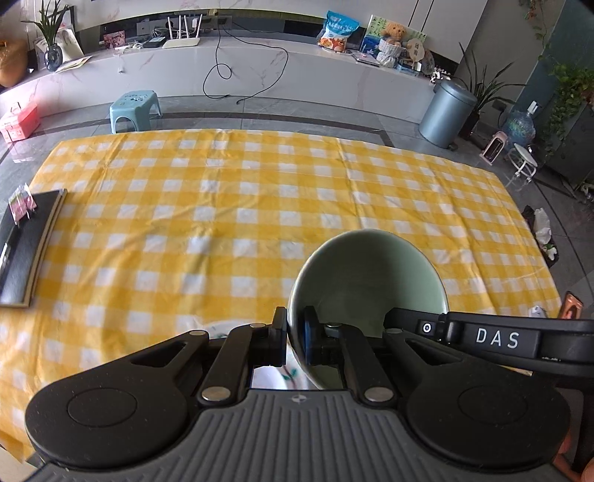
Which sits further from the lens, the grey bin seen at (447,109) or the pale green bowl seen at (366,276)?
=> grey bin
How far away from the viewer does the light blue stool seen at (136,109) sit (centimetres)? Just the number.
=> 91.2
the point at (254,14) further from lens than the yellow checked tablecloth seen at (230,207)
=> yes
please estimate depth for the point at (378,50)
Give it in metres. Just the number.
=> 1.271
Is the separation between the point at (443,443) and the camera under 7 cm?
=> yes
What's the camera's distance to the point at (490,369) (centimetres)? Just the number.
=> 6.0
